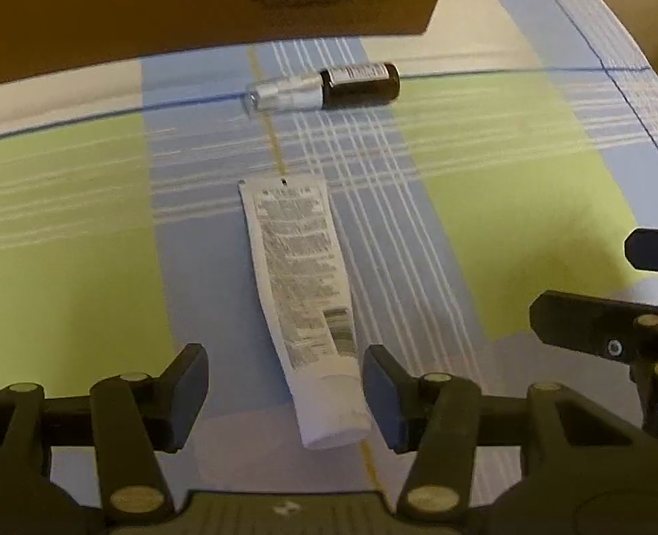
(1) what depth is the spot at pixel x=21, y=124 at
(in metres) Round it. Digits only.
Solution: 0.25
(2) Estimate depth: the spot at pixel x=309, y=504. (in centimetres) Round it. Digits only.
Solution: 6
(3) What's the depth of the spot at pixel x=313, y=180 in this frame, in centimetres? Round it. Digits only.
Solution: 26
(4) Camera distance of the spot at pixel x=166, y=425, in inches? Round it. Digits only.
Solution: 4
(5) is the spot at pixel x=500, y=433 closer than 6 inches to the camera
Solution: yes
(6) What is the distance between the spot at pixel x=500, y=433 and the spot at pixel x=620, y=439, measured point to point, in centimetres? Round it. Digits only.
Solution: 3
